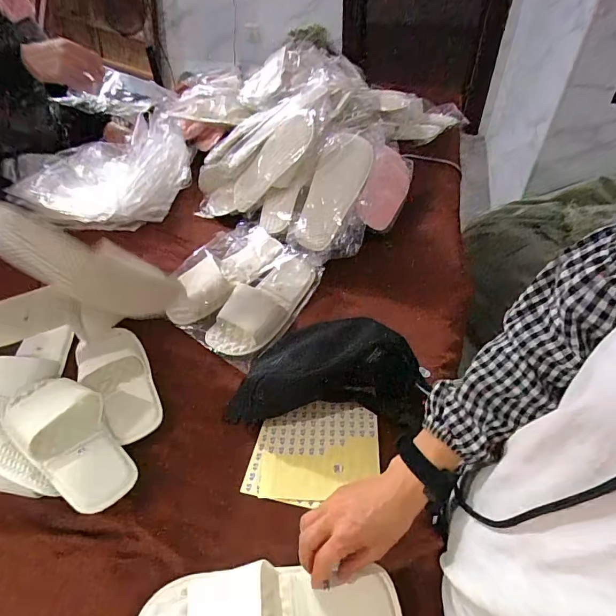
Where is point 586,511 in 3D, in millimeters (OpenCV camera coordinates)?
(168, 123, 250)

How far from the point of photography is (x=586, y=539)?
24.9 cm

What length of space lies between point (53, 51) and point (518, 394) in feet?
3.078

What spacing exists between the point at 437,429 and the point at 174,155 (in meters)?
0.941

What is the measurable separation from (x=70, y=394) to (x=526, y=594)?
562 mm

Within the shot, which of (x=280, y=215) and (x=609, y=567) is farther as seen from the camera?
(x=280, y=215)

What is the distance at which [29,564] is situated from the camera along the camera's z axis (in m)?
0.495

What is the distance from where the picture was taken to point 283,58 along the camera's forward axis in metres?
1.054

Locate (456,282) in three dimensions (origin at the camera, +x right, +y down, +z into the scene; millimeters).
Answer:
(345, -60, 961)

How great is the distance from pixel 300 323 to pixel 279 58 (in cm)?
71.6

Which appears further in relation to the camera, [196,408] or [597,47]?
[597,47]

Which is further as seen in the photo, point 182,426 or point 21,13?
point 21,13

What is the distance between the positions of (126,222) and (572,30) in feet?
4.712

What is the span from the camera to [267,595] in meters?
0.451

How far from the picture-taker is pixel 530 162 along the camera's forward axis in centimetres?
182.3

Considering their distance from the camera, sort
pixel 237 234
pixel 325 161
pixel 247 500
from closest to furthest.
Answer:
pixel 247 500
pixel 325 161
pixel 237 234

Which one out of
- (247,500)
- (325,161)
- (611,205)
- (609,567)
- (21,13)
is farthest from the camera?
(611,205)

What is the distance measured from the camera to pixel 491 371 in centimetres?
40.6

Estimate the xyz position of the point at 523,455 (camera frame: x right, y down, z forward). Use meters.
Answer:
(0.173, 0.119, 0.332)

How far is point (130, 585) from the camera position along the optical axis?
18.78 inches

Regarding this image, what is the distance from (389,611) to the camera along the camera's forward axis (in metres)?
0.434

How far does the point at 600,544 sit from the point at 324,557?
10.63 inches

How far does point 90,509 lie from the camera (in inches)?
19.19
